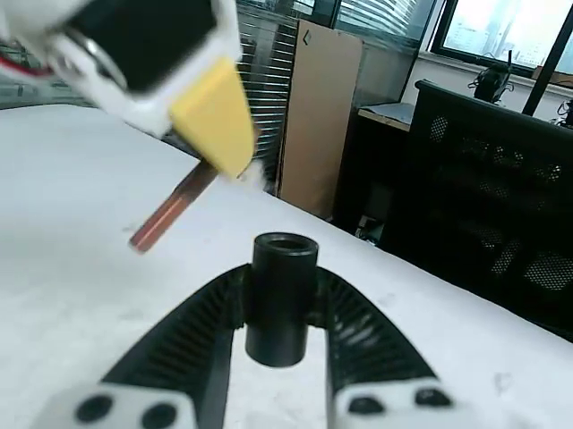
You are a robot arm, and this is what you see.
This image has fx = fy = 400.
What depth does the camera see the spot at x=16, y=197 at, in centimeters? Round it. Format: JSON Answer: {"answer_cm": 38}
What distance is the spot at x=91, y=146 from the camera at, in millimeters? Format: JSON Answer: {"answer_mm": 533}
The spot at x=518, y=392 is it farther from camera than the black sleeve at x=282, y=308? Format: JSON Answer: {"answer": true}
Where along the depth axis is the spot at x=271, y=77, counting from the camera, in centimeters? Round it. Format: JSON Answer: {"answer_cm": 115}
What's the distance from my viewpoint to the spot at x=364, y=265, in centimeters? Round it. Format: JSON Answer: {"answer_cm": 43}
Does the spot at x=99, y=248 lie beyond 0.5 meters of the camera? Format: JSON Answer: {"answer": false}
